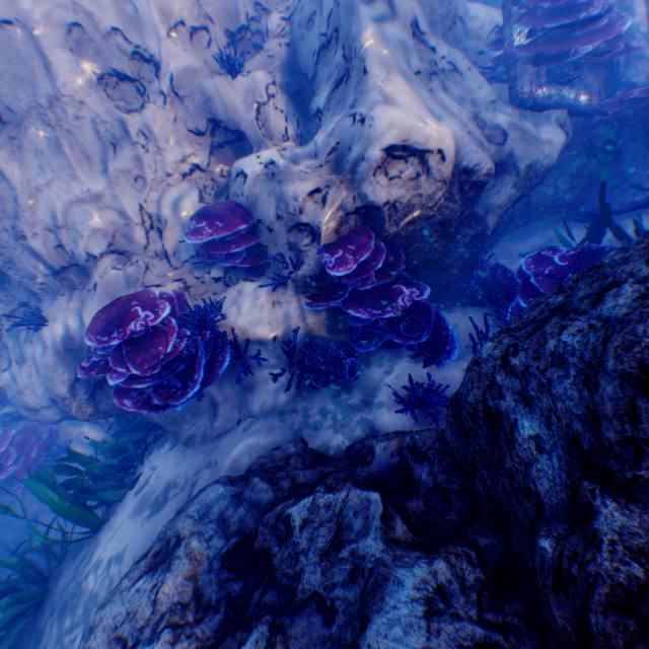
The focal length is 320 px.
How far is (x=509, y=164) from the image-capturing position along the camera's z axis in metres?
4.98

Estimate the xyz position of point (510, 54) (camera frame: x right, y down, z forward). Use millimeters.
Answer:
(3244, -4711, 5656)

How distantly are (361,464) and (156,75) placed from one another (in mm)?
6159

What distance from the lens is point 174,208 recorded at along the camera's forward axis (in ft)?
16.4

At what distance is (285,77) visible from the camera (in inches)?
228

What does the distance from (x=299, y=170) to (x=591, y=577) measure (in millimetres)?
4627

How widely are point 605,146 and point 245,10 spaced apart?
268 inches

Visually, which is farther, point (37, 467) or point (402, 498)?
point (37, 467)

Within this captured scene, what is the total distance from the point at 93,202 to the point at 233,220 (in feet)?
7.46

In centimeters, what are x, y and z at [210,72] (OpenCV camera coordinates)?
(-169, -373, 480)

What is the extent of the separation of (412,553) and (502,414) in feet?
3.33

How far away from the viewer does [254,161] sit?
180 inches

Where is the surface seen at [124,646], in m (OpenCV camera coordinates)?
(-1.41, 2.26, 2.28)

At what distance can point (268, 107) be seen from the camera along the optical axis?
5242mm

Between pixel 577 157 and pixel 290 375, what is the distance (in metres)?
6.58

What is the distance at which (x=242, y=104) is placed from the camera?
4.96m

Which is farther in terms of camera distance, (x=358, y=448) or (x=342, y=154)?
(x=342, y=154)

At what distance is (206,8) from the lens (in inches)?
221

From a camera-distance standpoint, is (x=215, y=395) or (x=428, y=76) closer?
(x=215, y=395)

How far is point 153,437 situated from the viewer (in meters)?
5.72

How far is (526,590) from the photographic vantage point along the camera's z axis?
1743 millimetres

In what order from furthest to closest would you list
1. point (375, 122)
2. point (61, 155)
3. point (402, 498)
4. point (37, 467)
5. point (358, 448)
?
point (37, 467) → point (61, 155) → point (375, 122) → point (358, 448) → point (402, 498)

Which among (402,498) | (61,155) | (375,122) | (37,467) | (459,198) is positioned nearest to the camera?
(402,498)
